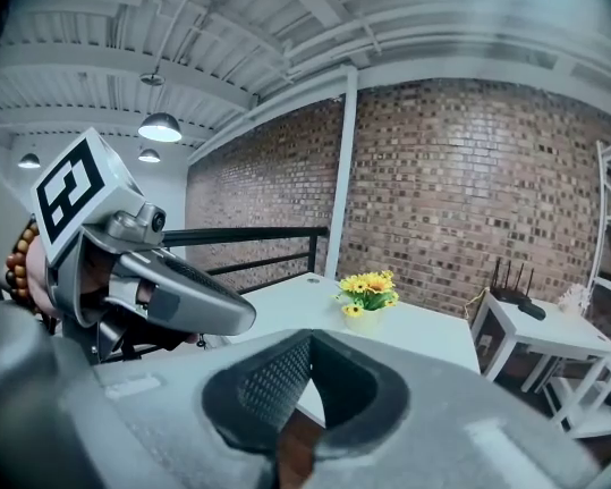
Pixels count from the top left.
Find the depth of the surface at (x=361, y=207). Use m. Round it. Approximately 1.4 meters
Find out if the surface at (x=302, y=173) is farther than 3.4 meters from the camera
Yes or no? No
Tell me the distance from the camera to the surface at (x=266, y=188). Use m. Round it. Approximately 2.1 meters
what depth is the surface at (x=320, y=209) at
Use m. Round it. Approximately 1.6 meters
